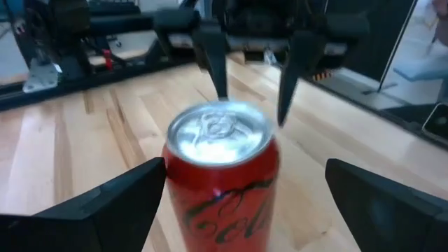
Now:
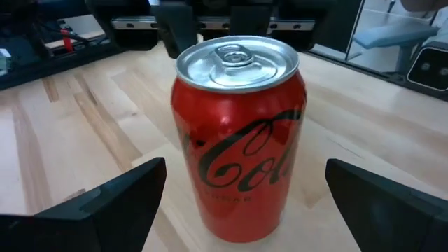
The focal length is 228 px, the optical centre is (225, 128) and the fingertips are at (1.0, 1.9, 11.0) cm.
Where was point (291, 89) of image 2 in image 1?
[263, 161]
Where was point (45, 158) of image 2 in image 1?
[74, 166]
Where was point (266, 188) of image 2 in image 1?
[241, 241]
